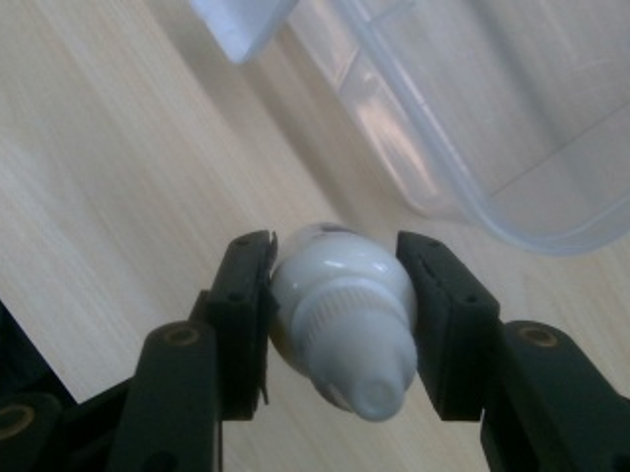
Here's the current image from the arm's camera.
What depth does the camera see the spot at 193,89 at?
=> Somewhere near 22.4 cm.
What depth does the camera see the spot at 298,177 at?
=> Roughly 23.2 cm from the viewpoint.
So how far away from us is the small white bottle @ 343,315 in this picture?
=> Roughly 7.4 cm from the viewpoint.
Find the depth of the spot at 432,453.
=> Looks like 25.3 cm.
